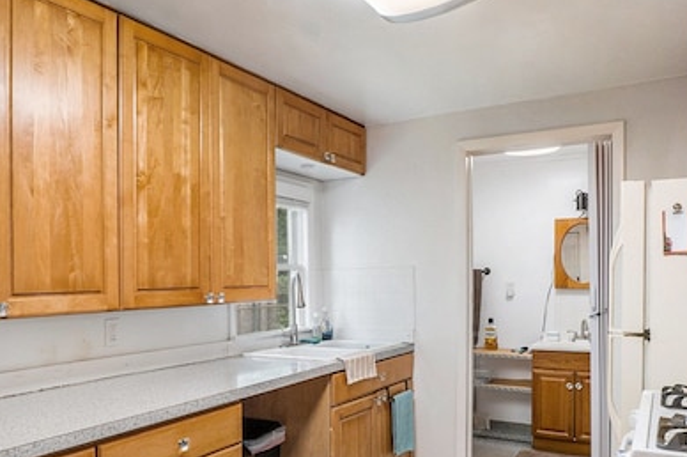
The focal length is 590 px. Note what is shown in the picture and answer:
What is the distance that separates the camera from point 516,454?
13.7 ft

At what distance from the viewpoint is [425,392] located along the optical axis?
334 cm

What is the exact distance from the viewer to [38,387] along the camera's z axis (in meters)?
2.00

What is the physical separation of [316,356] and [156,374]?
83 centimetres

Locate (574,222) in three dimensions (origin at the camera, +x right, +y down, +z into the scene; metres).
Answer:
(1.79, -0.04, 4.61)

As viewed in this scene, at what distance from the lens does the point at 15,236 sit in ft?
5.64

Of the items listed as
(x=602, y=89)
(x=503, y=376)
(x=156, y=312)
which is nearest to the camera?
(x=156, y=312)

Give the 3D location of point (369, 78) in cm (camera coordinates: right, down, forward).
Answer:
(12, -69, 284)

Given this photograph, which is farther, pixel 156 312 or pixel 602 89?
pixel 602 89

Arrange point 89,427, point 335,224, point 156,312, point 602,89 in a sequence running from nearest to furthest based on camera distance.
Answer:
point 89,427 < point 156,312 < point 602,89 < point 335,224

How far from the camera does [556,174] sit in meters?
4.75

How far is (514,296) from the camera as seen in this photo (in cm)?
486

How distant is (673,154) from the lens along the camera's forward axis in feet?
9.31

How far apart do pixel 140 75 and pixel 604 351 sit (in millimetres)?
2757

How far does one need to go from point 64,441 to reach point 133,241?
2.60 ft

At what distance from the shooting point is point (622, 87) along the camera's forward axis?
298cm

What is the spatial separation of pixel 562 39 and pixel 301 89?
1.22 metres

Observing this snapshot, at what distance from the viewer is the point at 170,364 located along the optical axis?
2570mm

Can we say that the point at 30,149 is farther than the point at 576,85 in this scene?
No

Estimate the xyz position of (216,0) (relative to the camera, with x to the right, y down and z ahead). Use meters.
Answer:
(-0.43, -0.76, 2.06)

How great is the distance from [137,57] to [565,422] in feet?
11.9

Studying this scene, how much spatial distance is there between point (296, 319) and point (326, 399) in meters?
0.93

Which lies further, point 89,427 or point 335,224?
point 335,224
